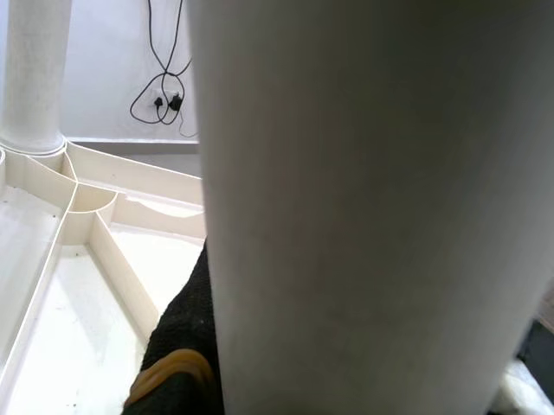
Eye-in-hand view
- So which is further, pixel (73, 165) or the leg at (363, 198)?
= pixel (73, 165)
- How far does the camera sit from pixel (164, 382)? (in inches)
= 2.4
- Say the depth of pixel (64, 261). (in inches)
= 10.0
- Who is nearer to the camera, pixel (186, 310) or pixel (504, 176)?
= pixel (504, 176)
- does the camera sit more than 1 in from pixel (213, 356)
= yes
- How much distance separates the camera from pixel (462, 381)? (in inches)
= 2.4
